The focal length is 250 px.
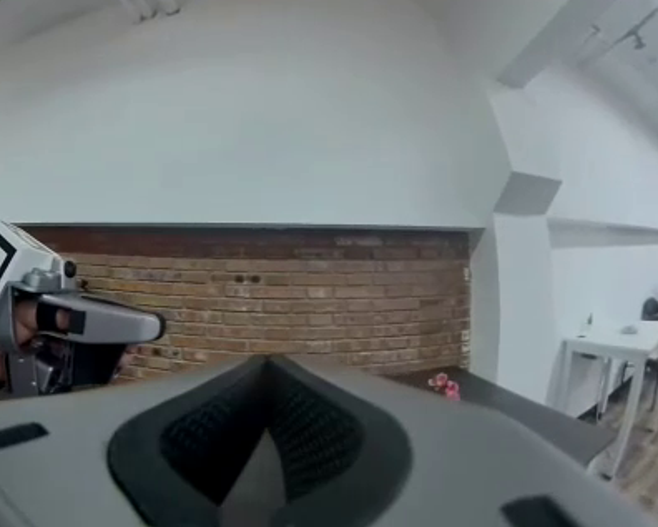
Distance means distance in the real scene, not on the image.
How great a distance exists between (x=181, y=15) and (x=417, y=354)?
91.59 inches

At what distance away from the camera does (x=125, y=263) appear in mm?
940

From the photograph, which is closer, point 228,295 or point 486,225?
point 228,295

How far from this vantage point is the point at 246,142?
951mm

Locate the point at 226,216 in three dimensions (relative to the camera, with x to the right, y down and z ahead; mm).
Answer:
(-401, -183, 920)

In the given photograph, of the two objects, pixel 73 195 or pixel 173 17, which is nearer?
pixel 73 195

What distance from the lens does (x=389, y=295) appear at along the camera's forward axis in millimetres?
1190

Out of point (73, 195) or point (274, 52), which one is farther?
point (274, 52)

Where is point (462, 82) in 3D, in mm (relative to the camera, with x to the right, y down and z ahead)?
(816, -979, 1187)

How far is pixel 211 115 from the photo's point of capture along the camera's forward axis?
3.030 feet

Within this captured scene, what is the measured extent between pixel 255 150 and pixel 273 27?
82.5 centimetres

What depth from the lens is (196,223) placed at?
90.8 centimetres

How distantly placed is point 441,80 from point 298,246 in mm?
1225

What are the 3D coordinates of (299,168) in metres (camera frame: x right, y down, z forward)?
(-0.111, -0.393, 0.992)

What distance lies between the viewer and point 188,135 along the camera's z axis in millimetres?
898

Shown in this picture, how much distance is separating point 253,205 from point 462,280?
42.87 inches

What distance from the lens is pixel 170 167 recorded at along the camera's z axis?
2.877 ft

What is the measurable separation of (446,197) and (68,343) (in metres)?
1.306

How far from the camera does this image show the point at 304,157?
999 millimetres

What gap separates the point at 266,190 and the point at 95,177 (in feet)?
2.765

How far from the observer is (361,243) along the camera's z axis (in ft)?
3.853
